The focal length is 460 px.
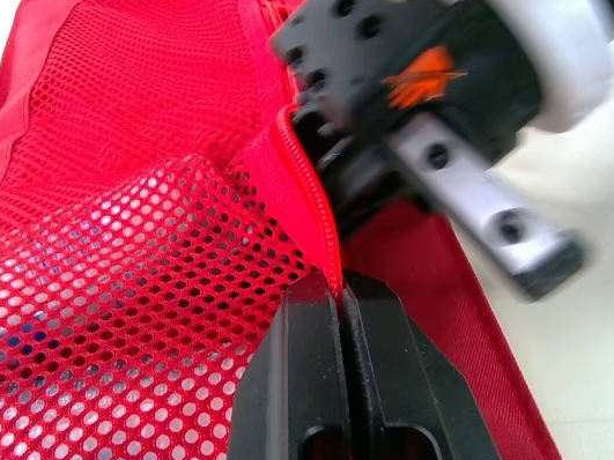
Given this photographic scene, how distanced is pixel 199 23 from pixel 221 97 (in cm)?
5.9

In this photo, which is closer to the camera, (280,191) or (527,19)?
(527,19)

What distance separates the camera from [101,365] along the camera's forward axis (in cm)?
11.2

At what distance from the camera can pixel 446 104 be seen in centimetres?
9.6

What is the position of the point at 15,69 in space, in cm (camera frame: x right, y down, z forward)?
(-14.2, -7.8, 21.6)

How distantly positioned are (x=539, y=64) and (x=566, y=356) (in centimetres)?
8.5

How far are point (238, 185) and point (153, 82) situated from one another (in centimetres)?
8.3

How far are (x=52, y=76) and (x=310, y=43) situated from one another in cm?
14.5

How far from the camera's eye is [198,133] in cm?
16.6

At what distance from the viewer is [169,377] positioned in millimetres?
109

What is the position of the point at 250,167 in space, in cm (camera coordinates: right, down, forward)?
(-1.7, -1.9, 13.7)

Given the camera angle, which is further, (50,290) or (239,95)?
(239,95)

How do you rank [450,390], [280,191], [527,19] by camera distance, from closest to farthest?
[450,390] < [527,19] < [280,191]

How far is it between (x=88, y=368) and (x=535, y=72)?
124 mm

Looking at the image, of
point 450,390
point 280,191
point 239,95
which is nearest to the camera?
point 450,390

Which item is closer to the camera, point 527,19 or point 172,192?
point 527,19

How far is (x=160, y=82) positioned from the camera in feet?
0.621

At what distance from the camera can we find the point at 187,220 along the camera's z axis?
0.130m

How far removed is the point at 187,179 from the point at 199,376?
0.058 meters

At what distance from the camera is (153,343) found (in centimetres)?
11.3

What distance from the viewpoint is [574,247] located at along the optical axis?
81 mm

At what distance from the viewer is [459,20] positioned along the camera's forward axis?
89 mm

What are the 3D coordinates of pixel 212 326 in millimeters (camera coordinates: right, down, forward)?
(-24, 25, 115)
